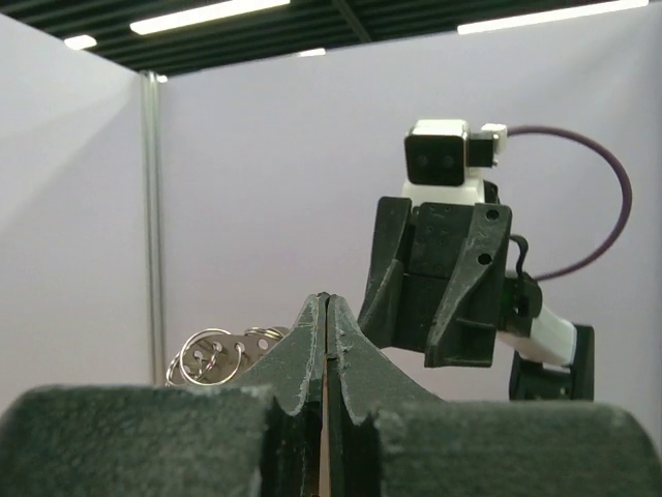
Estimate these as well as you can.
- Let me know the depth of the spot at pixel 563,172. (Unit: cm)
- Looks like 77.0 cm.
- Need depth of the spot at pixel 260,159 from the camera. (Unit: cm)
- I'd estimate 95.2 cm.
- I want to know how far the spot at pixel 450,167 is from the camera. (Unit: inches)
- That's 12.3 in.
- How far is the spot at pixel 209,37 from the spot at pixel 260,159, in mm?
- Roughly 2880 mm in a straight line.
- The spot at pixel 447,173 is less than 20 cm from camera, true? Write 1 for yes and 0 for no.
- 0
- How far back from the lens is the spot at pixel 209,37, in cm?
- The spot at pixel 209,37 sits about 335.4 cm away.
